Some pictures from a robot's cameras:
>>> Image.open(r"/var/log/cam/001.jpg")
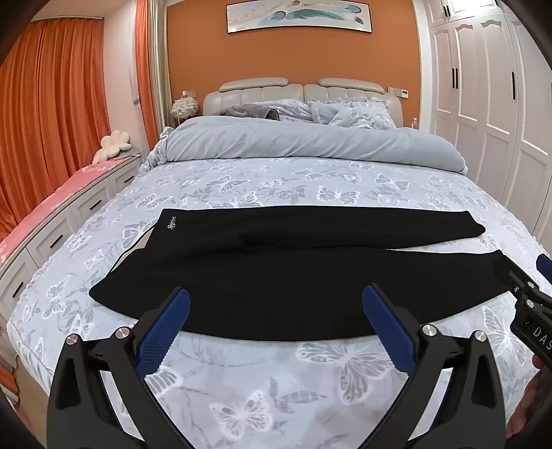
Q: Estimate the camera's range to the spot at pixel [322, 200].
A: 581 millimeters
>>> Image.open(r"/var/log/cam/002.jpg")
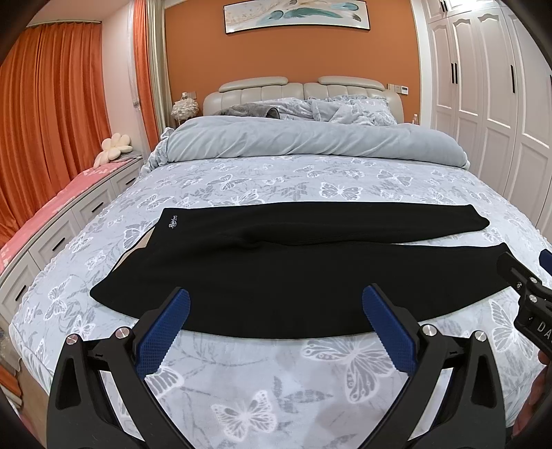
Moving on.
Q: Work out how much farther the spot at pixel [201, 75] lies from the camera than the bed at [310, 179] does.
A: 1075 millimeters
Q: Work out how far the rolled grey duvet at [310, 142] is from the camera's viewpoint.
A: 921 millimeters
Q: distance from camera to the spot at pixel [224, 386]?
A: 192 millimeters
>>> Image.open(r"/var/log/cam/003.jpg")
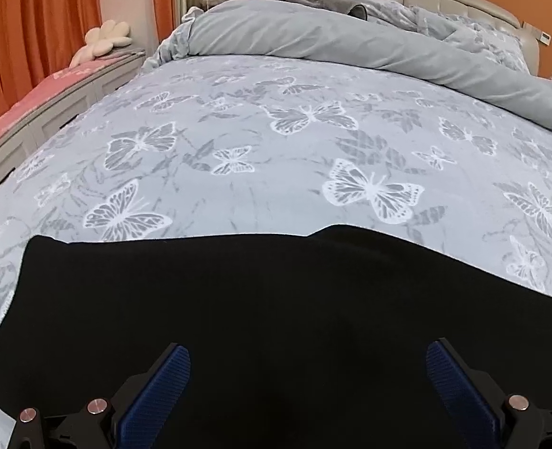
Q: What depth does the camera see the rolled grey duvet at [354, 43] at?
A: 758 millimeters
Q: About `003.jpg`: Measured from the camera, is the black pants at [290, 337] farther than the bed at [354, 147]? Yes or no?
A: no
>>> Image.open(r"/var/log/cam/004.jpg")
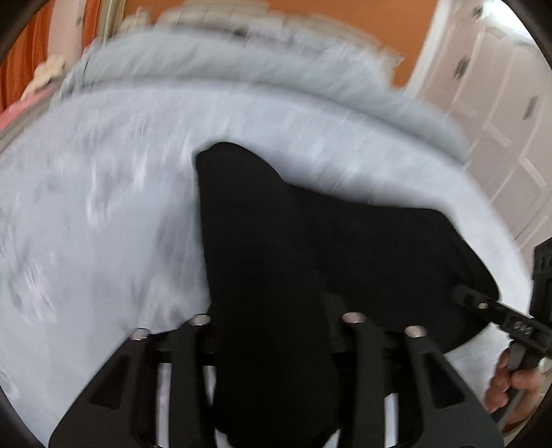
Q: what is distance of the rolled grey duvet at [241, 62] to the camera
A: 502 millimeters
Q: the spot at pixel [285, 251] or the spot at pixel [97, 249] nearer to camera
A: the spot at pixel [285, 251]
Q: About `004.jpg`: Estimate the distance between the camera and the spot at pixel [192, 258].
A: 157 millimeters
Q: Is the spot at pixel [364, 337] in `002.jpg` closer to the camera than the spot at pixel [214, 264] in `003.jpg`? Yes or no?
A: no
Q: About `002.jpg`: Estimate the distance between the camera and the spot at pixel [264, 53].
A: 1586 millimeters
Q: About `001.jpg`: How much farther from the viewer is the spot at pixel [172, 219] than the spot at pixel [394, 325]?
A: 441 millimeters
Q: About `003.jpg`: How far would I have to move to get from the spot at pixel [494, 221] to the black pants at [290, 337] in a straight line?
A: 286 millimeters
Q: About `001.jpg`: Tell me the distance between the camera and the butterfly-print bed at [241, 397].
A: 188 millimeters
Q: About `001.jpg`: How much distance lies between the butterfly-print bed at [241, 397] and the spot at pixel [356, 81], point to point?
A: 2207 millimeters
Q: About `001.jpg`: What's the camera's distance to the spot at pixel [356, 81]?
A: 1555 millimeters
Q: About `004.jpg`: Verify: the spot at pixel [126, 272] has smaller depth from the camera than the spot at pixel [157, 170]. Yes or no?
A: yes
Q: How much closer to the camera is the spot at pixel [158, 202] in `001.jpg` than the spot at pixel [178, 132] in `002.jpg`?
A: 413 millimeters
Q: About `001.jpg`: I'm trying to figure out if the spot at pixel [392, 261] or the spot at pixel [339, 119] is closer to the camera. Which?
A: the spot at pixel [392, 261]
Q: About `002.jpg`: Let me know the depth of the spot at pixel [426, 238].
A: 374 millimeters
